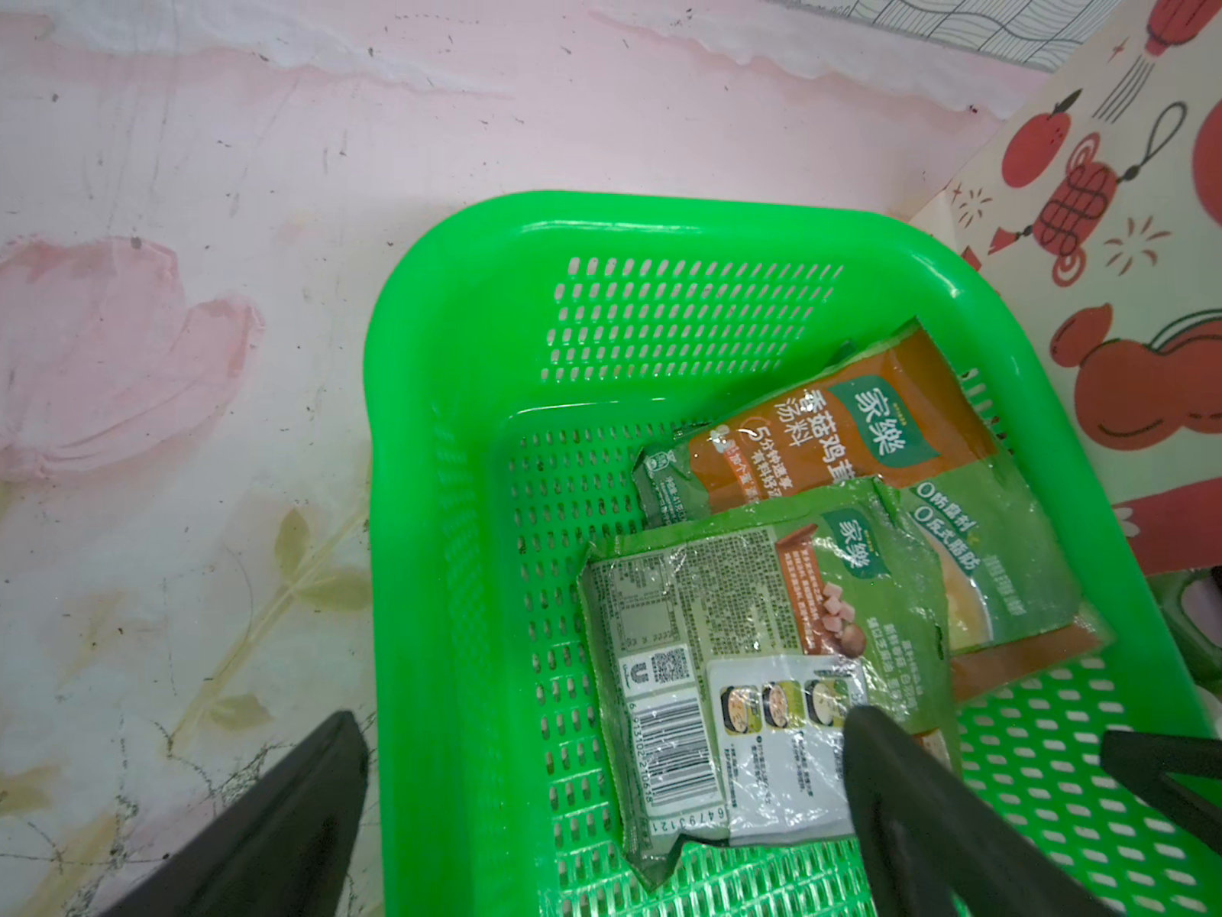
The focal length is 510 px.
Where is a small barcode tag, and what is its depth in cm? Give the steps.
Location: (672, 746)
Endpoints: (637, 761), (710, 744)
Size in pixels = sqrt((710 - 637)**2 + (761 - 744)**2) = 75 px
True size ~ 3.0 cm
Distance from the camera = focal length * true size / size in pixels = 510 * 3.0 / 75 = 20.4 cm
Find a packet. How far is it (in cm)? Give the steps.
Location: (764, 616)
Endpoints: (602, 719), (947, 637)
Size in pixels = sqrt((947 - 602)**2 + (719 - 637)**2) = 355 px
True size ~ 14.4 cm
Distance from the camera = focal length * true size / size in pixels = 510 * 14.4 / 355 = 20.7 cm
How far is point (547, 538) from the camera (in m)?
0.233
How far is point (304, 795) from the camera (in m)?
0.076
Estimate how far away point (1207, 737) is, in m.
0.160
